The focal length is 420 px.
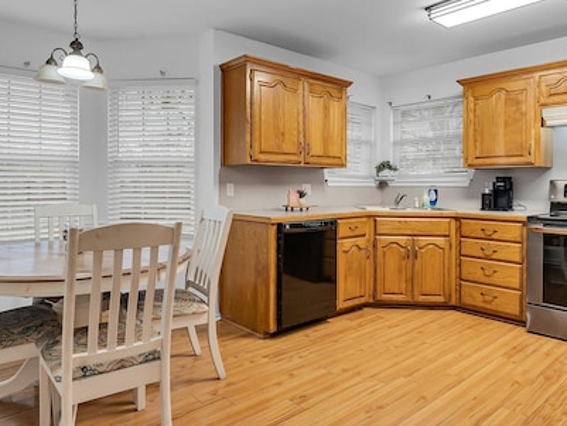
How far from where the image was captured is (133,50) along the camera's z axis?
3788 millimetres

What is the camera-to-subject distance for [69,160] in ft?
12.0

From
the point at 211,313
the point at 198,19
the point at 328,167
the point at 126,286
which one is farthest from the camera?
the point at 328,167

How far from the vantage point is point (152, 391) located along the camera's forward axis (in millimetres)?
2521

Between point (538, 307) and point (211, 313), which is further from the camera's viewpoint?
point (538, 307)

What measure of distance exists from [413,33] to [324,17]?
3.05ft

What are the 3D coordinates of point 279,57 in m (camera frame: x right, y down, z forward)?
(-0.05, -1.56, 4.13)

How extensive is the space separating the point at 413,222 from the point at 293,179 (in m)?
1.24

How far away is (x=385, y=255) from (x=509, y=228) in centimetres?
107

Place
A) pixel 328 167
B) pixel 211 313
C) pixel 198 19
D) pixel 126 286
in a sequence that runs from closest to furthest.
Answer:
1. pixel 126 286
2. pixel 211 313
3. pixel 198 19
4. pixel 328 167

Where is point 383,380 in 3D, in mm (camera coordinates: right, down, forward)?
(605, 1017, 2743)

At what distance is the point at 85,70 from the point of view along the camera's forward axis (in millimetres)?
2292

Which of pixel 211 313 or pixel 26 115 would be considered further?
pixel 26 115

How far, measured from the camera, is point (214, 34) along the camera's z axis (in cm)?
360

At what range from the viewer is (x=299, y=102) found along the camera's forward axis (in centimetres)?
387

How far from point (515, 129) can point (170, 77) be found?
3205mm

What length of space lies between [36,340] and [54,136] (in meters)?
2.22

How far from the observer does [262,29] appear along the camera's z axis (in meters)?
3.65

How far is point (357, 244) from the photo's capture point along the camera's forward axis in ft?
13.2

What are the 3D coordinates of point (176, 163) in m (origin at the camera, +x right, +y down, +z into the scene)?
(-1.01, -0.47, 3.84)

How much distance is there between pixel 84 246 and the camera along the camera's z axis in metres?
1.51

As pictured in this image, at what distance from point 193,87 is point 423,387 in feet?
9.73

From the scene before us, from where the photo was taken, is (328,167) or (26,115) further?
(328,167)
